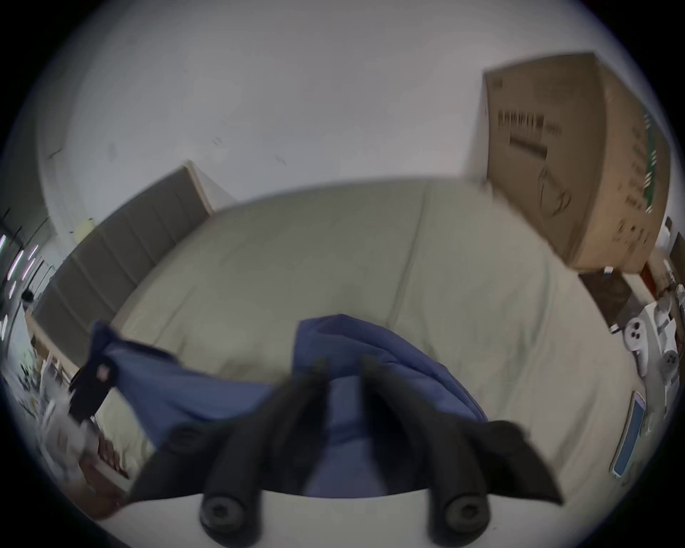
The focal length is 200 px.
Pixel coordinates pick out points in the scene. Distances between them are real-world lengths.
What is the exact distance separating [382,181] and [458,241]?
426 millimetres

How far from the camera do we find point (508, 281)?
0.265m

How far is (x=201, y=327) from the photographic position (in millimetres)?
336

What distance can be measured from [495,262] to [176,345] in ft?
2.128

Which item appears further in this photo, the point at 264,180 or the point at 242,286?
the point at 264,180

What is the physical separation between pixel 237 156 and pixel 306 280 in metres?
0.932

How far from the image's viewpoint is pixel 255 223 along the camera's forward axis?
24.93 inches

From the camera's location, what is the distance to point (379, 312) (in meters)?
0.285

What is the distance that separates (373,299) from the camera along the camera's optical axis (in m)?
0.305

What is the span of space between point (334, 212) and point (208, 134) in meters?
0.939

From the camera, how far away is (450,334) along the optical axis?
9.24 inches

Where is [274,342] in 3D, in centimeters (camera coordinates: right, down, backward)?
(-10.3, 10.2, -28.4)

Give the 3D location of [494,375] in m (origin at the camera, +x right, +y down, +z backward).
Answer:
(0.183, 0.122, -0.179)

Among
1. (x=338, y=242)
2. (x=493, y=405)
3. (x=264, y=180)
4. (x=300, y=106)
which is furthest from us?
(x=264, y=180)

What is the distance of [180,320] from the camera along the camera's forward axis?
36.3 cm

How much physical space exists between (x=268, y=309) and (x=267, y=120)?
2.864ft

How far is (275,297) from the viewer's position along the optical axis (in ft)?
1.159

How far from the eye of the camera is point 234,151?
832mm

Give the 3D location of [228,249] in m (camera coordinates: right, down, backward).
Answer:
(-0.341, -0.075, -0.545)

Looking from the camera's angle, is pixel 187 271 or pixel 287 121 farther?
pixel 287 121

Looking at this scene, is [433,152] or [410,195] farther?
[433,152]

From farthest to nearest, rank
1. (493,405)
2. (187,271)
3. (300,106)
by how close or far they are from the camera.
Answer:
(300,106)
(187,271)
(493,405)

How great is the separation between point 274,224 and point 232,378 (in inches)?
18.21
